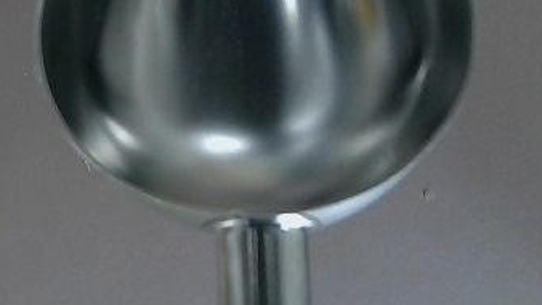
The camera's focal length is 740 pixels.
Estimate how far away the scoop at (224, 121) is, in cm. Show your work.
Physical size ≈ 6.9 cm
Opposite edges: (70, 131), (450, 108)
Size in pixels = √((450 - 70)² + (131 - 108)²) = 381 px
Depth = focal length × physical size / size in pixels = 740 × 6.9 / 381 = 13.4 cm
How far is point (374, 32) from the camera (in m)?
0.132
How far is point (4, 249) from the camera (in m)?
0.405
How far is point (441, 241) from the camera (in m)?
0.435
